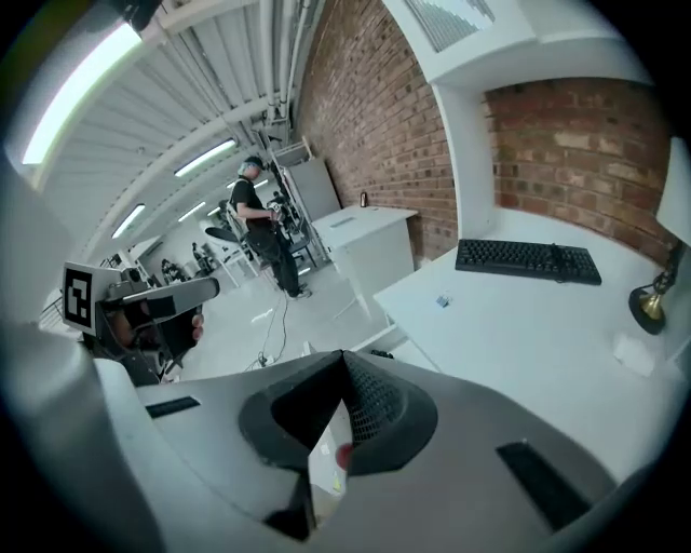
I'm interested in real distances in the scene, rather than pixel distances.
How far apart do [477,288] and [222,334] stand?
271.2 cm

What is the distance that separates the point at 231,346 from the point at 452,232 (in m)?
2.447

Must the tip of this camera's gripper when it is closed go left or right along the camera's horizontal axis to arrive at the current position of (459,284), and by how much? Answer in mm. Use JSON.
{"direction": "right", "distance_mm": 297}

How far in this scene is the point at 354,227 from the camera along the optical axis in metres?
1.127

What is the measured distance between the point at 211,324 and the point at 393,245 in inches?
119.61

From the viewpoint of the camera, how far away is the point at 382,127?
857mm

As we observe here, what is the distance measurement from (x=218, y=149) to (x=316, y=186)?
1907 millimetres

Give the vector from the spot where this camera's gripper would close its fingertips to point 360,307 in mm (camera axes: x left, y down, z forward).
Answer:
(-143, 293, 1413)

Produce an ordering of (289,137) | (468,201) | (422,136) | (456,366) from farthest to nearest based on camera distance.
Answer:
(289,137), (422,136), (468,201), (456,366)

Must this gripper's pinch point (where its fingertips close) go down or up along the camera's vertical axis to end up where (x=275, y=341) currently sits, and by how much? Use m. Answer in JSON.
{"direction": "down", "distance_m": 0.669}

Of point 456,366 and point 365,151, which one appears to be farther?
point 365,151

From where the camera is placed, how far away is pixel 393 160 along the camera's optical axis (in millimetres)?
961

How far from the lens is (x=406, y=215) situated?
3.276 ft

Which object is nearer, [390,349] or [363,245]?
[390,349]

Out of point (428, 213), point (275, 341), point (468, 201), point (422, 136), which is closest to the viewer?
point (468, 201)

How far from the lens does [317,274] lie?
7.741ft

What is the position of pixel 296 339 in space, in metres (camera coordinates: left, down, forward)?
(0.469, 0.656, 1.447)

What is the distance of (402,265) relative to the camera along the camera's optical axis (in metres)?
1.140

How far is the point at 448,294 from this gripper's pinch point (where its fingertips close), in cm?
36.0

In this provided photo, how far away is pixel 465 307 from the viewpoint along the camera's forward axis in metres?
0.309

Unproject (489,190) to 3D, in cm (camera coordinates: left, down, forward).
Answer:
(-52.6, -29.4, 44.3)

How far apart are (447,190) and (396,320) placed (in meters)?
0.772

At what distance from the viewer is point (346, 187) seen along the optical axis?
1939 mm

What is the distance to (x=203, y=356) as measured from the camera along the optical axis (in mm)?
1602

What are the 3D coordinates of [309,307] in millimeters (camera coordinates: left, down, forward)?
(411, 411, 1788)

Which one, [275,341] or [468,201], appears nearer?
[468,201]

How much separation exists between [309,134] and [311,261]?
6.952ft
